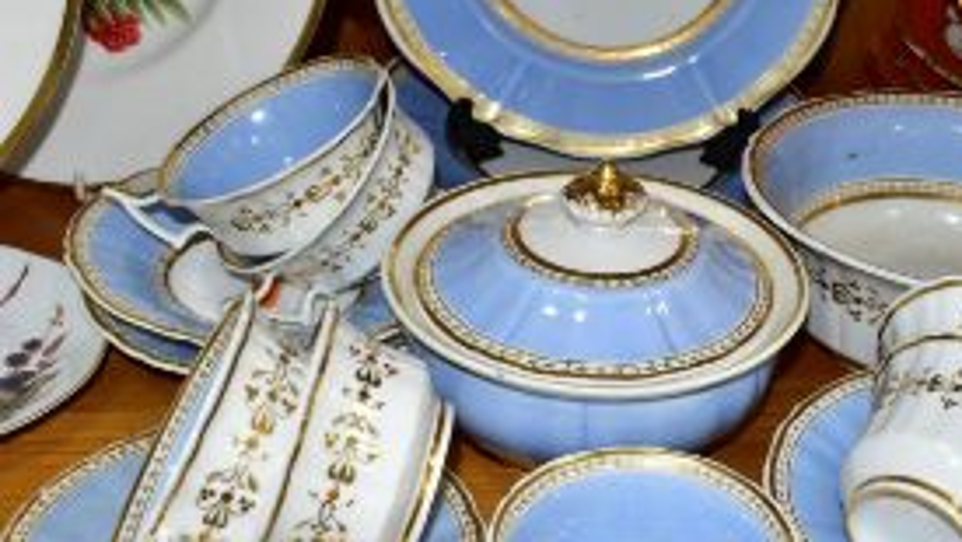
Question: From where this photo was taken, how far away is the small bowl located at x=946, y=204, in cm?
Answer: 110.2 cm.

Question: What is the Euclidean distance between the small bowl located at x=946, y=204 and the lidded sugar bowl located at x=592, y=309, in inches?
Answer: About 9.0 in apart.

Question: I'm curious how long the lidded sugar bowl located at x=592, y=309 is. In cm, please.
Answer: around 14.8 cm

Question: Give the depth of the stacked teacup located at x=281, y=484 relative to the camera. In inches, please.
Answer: Roughly 33.4 in from the viewpoint.

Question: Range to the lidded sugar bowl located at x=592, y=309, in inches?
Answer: It's 36.2 in away.

